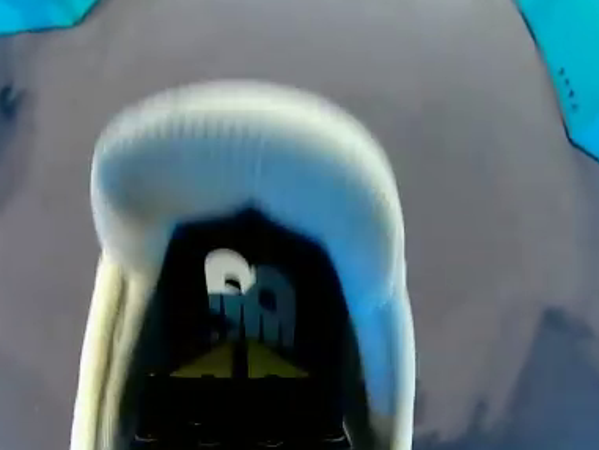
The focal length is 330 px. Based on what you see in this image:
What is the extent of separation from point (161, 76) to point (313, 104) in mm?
93

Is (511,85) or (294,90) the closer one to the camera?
(294,90)

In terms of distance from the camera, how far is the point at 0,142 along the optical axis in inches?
5.80

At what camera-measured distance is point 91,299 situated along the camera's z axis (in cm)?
13.3

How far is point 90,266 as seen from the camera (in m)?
0.137

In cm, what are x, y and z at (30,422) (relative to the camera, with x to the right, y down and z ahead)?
(-13.5, 10.7, 10.7)

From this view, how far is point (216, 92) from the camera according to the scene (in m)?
0.172

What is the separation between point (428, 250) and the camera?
0.160 m

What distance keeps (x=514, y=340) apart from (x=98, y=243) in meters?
0.232

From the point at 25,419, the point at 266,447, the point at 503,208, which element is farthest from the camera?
the point at 503,208

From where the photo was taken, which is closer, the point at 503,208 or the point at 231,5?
the point at 503,208

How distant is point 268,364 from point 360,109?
146 millimetres

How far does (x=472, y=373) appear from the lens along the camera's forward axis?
14.6 centimetres

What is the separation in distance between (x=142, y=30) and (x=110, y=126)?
3.32 inches

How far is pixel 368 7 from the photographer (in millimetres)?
211

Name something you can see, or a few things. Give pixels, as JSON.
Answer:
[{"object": "heel collar", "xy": [250, 150]}]

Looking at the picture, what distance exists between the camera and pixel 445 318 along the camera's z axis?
0.152 metres

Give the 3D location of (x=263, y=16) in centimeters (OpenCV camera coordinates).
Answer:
(-1.9, -14.3, 19.5)
